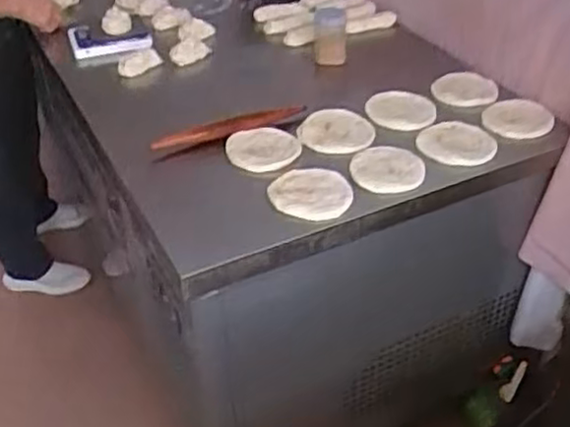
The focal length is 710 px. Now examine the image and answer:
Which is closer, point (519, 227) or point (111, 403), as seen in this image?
point (519, 227)

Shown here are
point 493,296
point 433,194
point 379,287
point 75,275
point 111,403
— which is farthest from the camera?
point 75,275

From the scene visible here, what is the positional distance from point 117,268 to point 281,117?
0.874m

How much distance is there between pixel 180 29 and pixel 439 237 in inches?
33.09

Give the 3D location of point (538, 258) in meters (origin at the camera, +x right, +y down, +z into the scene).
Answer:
(0.498, 0.088, 1.386)

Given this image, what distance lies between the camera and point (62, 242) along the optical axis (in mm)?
2417

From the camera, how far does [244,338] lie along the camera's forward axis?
145.9cm

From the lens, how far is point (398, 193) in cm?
116.3

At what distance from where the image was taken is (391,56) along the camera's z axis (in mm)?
1455

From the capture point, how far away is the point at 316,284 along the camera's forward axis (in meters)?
1.310

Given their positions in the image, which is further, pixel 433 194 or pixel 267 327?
pixel 267 327

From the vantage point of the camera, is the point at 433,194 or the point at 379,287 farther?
the point at 379,287

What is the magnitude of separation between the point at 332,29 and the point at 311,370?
71.3 centimetres

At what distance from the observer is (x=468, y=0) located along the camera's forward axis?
1.386 meters

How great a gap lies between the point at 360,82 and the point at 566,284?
0.589 metres

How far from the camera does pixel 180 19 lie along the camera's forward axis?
171.5 centimetres

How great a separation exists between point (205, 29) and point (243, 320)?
67.0 cm

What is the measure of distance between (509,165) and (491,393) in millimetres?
614

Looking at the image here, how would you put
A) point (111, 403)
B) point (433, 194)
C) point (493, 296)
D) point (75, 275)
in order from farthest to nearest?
point (75, 275)
point (111, 403)
point (493, 296)
point (433, 194)

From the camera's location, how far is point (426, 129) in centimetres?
126.4

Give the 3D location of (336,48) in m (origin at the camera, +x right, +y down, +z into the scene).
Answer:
(0.109, -0.351, 1.517)

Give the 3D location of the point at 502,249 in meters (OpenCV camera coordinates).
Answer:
(0.416, 0.069, 1.351)

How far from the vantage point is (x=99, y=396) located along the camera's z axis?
2012mm
